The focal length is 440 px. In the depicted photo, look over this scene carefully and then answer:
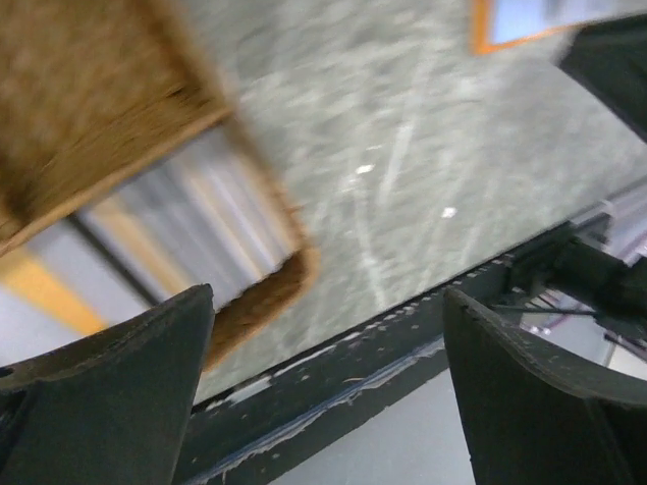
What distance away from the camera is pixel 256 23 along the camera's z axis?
22.2cm

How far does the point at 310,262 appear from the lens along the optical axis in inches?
8.94

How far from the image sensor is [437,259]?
1.270 feet

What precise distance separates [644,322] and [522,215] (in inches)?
6.09

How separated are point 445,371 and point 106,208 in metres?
0.40

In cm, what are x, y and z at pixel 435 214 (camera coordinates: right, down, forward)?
(9.3, -2.3, 36.0)

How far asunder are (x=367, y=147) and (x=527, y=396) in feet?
0.76

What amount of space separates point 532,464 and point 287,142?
0.22 metres

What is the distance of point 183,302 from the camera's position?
0.13 meters

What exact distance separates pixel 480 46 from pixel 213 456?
36.1 centimetres

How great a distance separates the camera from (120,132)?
18.9cm

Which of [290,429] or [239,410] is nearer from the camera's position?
[239,410]

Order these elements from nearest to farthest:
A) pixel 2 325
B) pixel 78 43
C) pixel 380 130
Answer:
pixel 78 43 → pixel 2 325 → pixel 380 130

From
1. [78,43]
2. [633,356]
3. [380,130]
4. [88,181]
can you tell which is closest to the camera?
[88,181]

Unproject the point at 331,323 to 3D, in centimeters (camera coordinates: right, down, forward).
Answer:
(0.7, 6.4, 34.7)

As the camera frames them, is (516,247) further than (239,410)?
Yes

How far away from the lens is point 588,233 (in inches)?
20.91

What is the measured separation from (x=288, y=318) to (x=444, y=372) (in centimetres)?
23.6

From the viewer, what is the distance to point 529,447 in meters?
0.08

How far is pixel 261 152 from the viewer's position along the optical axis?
25.3cm

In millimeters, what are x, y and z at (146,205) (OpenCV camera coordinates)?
(-72, -15, 182)

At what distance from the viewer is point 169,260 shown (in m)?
0.20

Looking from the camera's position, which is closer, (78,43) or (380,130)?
(78,43)
